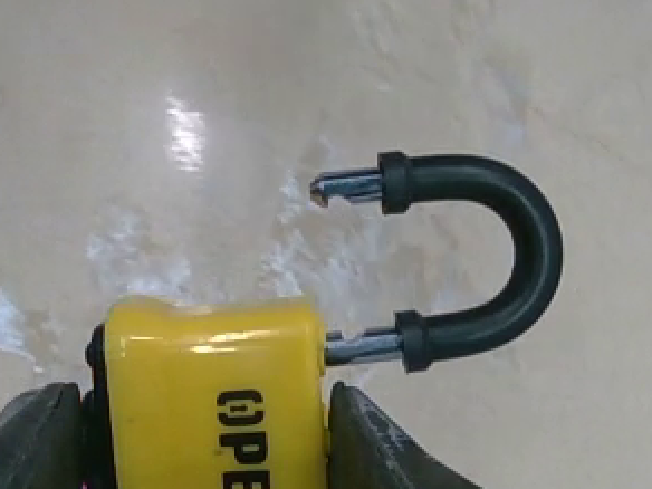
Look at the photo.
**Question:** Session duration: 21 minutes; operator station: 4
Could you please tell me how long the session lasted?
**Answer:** The session lasted 21 minutes.

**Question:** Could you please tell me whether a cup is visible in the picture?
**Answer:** No, there isn't one.

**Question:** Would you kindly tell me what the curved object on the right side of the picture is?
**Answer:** It is the open shackle of a padlock, with a black covering.

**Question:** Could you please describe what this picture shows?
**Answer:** A yellow padlock with an open, black-covered shackle is held between dark gripper fingers in front of a shiny, pale surface.

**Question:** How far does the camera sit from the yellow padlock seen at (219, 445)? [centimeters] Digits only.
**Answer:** 13.6

